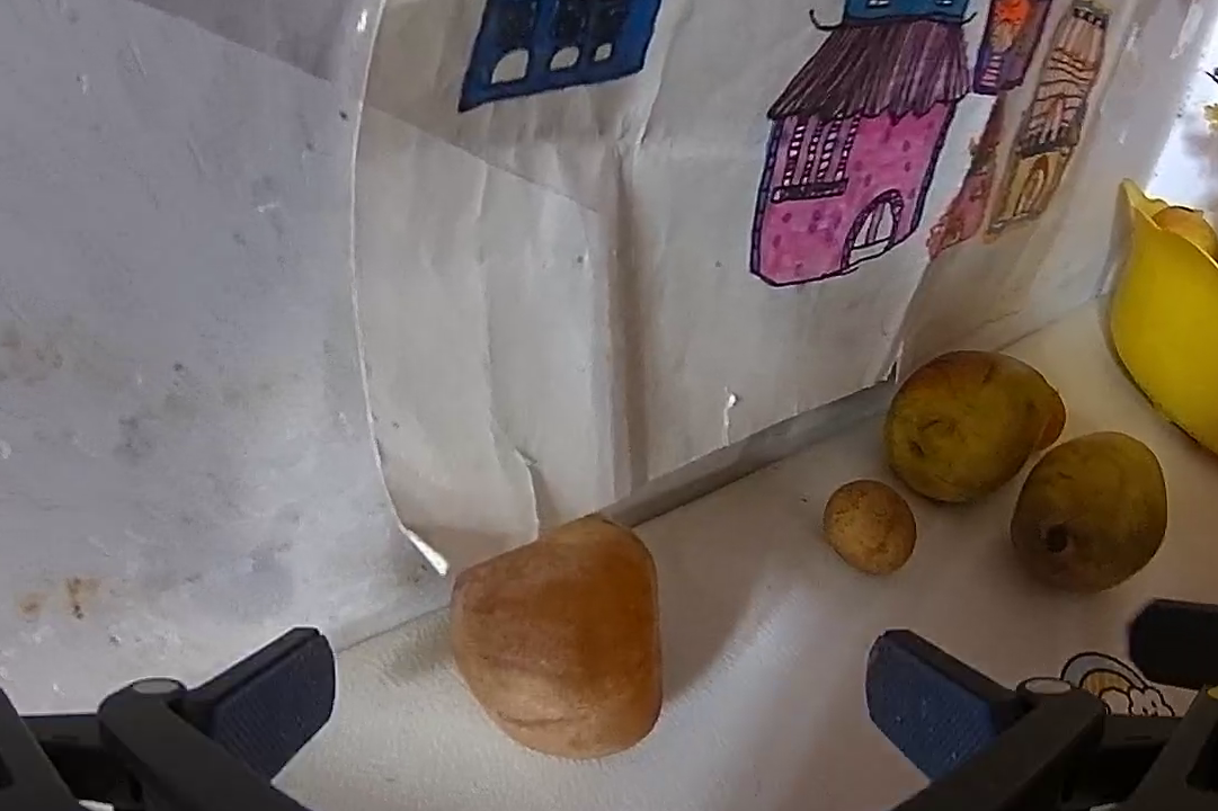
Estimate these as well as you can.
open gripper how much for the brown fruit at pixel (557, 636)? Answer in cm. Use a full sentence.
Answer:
Width-wise, the brown fruit at pixel (557, 636) comes in at 4.0 cm.
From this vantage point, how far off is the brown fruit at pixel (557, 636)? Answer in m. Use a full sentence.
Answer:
The brown fruit at pixel (557, 636) lies at roughly 0.145 m from the camera.
